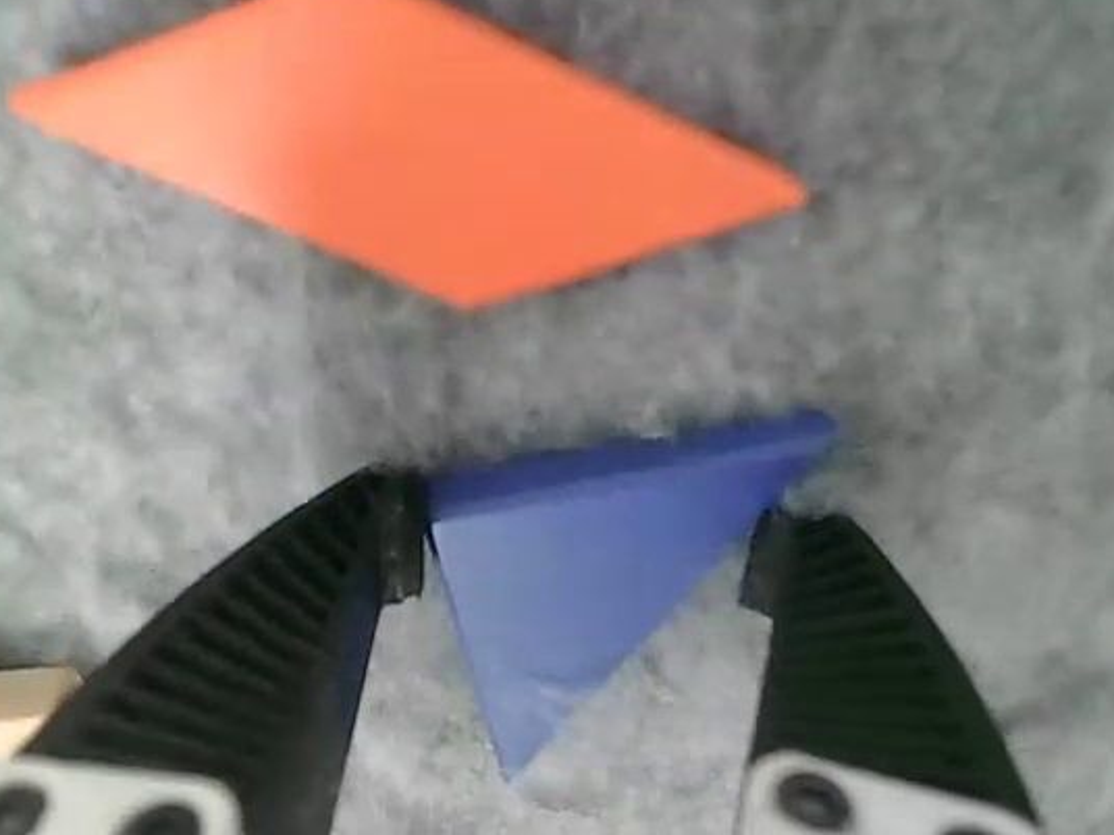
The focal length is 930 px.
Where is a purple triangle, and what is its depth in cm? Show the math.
Location: (609, 566)
Endpoints: (522, 458), (676, 606)
Span in the image = √((676 - 522)² + (606 - 458)²) = 214 px
True span ≈ 2.7 cm
Depth = focal length × true span / span in the image = 930 × 2.7 / 214 = 11.7 cm
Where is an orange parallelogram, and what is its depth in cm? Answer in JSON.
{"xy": [410, 150], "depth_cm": 9.0}
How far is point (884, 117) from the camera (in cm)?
9.5
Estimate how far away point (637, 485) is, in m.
0.108
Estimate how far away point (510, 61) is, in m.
0.085
